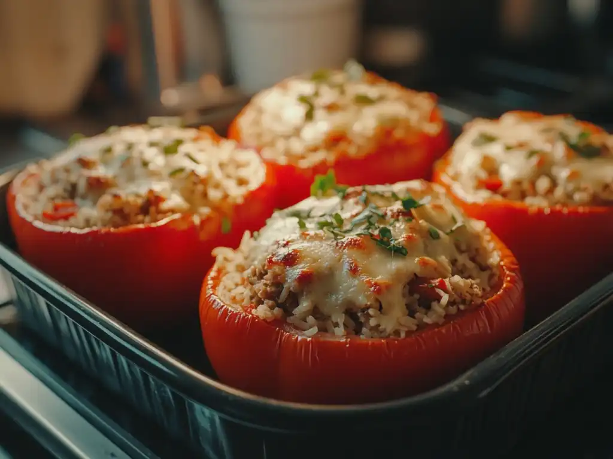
Tell me the distance between the camera and the red bell pepper at pixel x=354, y=356.
(a) 174 millimetres
(b) 270 millimetres
(c) 112 millimetres
(b) 270 millimetres
How far is the stuffed bell pepper at pixel x=359, y=298 to the red bell pepper at pixel x=354, y=356? (Unit: millimetres) No need to be exact.
16 millimetres
What's the extra depth of point x=533, y=242 beyond point x=357, y=391?
(a) 7 millimetres
(b) 14 millimetres
(c) 63 millimetres
(d) 30 millimetres
(c) 63 millimetres
Is it point x=389, y=133 or the stuffed bell pepper at pixel x=359, y=298 that's closer to the camera?
(a) the stuffed bell pepper at pixel x=359, y=298
(b) point x=389, y=133
(a) the stuffed bell pepper at pixel x=359, y=298
If you measured straight from point x=533, y=242 to point x=466, y=268 with a ruler, what would you get?
(a) 29 millimetres
(b) 46 millimetres
(b) 46 millimetres
What distance separates point x=466, y=268 from the camera?
(a) 300 millimetres
(b) 207 millimetres
(a) 300 millimetres
distance point x=389, y=133 and point x=357, y=391
(a) 140 millimetres
(b) 407 millimetres
(c) 239 millimetres
(d) 82 millimetres
(a) 140 millimetres
